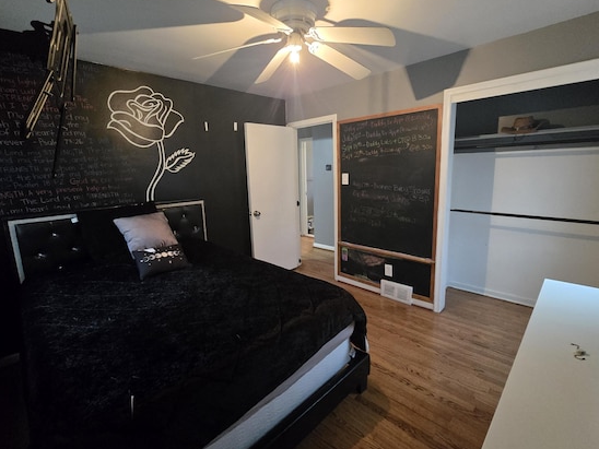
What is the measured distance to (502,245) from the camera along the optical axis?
9.77 feet

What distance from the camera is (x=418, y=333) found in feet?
8.18

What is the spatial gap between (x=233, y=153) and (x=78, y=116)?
1.51 m

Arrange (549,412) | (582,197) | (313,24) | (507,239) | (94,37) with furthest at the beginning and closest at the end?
(507,239)
(582,197)
(94,37)
(313,24)
(549,412)

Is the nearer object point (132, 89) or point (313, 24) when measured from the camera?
point (313, 24)

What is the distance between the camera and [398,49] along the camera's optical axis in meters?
2.24

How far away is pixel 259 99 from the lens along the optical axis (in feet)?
11.6

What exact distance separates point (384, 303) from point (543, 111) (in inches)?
97.3

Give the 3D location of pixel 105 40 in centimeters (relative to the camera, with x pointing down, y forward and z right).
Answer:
(-139, 201, -146)

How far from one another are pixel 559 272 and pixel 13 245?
15.4ft

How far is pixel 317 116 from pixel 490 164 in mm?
2050

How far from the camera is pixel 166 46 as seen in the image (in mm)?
2098

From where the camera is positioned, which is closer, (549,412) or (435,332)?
(549,412)

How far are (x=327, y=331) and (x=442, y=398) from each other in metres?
0.98

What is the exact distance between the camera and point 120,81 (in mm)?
2511

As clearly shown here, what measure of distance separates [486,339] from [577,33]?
237 cm

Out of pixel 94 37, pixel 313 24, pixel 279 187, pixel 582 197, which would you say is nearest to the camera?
pixel 313 24

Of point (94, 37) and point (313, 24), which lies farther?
point (94, 37)

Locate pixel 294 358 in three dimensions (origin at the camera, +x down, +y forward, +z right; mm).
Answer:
(642, 1360, -22)

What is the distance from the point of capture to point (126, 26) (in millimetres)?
1804

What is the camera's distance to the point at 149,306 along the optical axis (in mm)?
1572

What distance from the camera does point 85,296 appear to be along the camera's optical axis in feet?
5.58

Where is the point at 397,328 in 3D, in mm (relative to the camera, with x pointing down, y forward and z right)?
(951, 2591, 909)
